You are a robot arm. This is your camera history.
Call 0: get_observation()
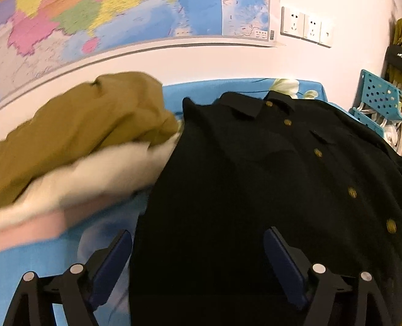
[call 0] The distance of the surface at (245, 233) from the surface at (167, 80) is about 35.3 cm.
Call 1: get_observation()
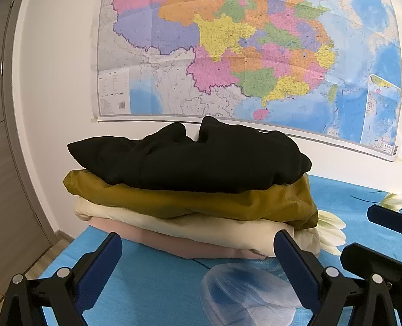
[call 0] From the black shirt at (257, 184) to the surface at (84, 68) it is 37.5 cm.
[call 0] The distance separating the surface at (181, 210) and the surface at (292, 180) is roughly 14.0 cm.
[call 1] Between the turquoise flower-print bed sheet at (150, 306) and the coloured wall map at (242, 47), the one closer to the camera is the turquoise flower-print bed sheet.
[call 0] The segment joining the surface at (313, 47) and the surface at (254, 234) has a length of 59.4 cm.
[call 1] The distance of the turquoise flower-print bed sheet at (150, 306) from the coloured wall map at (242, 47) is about 51.1 cm.
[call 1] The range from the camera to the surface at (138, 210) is 25.2 cm.
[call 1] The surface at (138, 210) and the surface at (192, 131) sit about 28.2 cm from each other.
